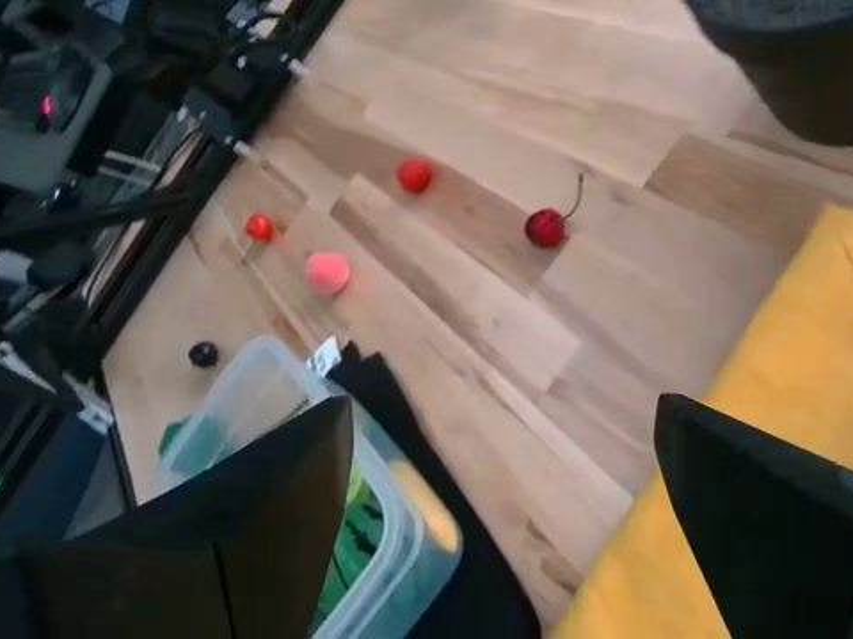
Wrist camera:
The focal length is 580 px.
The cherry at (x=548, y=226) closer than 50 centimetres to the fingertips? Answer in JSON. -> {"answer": true}
